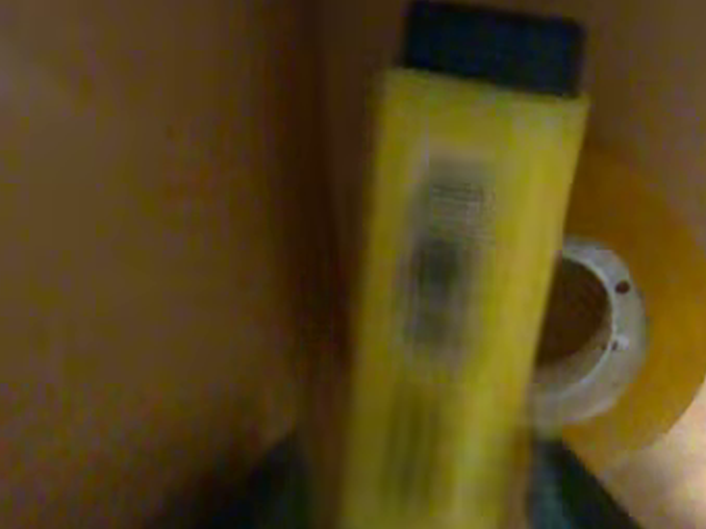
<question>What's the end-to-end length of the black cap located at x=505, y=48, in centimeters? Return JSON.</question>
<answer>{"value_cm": 2.0}</answer>
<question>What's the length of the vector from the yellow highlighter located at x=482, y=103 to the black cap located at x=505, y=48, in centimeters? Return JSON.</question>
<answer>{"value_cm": 0.7}</answer>
